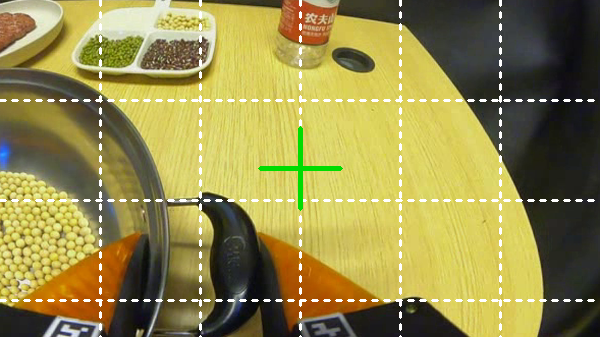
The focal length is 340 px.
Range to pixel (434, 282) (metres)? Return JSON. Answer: {"answer_m": 0.222}
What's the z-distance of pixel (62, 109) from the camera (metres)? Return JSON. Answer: {"answer_m": 0.162}
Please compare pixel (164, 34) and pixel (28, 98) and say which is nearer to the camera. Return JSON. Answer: {"answer": "pixel (28, 98)"}
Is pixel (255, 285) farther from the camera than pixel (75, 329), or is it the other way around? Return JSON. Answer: {"answer": "pixel (255, 285)"}
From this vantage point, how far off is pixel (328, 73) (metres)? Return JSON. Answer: {"answer_m": 0.362}
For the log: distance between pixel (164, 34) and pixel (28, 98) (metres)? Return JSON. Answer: {"answer_m": 0.215}
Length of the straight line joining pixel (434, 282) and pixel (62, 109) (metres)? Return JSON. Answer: {"answer_m": 0.296}
